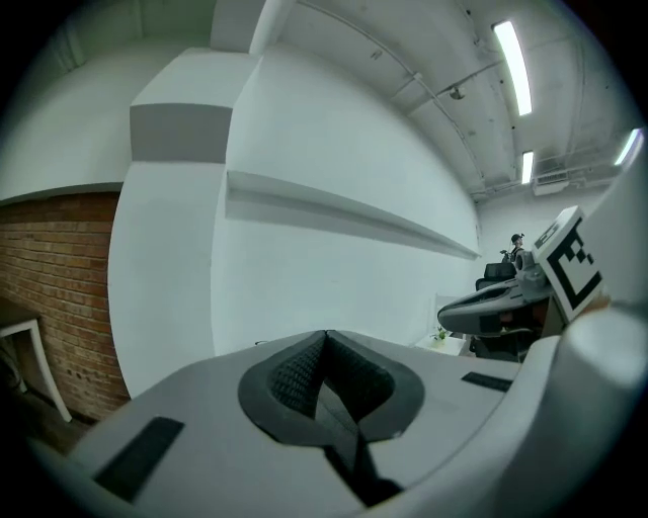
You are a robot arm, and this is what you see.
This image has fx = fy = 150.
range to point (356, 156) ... 34.3 inches
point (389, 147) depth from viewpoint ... 43.7 inches
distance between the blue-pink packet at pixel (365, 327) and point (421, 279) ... not in view
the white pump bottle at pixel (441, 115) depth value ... no white pump bottle in this image
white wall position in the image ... (335, 254)
